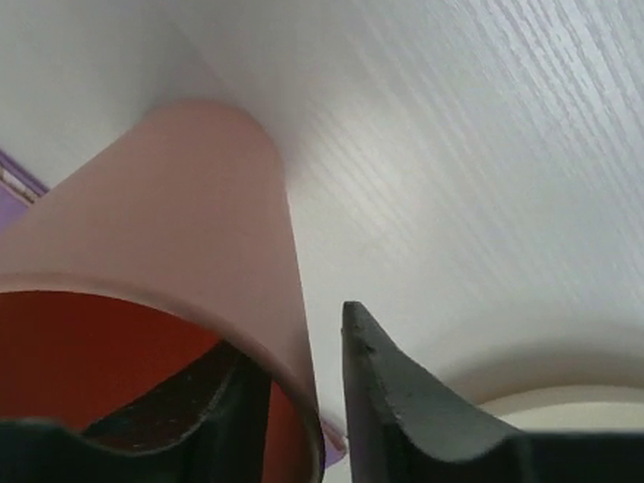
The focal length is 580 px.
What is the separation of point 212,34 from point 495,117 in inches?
4.01

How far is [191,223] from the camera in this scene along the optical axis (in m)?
0.122

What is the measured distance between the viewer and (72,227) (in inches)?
4.33

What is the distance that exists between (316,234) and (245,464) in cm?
13.9

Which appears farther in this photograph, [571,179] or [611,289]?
[611,289]

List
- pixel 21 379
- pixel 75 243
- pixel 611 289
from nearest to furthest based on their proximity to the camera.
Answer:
1. pixel 75 243
2. pixel 21 379
3. pixel 611 289

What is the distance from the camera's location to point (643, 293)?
0.776 ft

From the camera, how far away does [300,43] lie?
0.630 feet

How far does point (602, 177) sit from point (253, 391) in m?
0.166

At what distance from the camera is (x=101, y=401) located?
0.545 ft

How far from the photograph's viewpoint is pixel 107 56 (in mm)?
197

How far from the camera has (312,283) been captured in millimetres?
243

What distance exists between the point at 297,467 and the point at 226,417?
5.3cm

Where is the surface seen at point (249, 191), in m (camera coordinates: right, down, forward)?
(-0.020, -0.014, 0.156)

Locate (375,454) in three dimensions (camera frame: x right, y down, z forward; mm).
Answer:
(7, 29, 80)

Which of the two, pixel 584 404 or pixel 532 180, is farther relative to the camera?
pixel 584 404

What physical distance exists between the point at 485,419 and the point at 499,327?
18.0cm

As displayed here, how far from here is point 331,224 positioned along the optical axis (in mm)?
227

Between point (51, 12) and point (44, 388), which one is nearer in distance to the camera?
point (44, 388)

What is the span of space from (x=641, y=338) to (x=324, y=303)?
13.9 cm

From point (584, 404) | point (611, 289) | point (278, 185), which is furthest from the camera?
point (584, 404)

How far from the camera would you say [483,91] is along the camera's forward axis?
0.197 m

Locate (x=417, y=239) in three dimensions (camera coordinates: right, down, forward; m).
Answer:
(0.038, -0.001, 0.229)
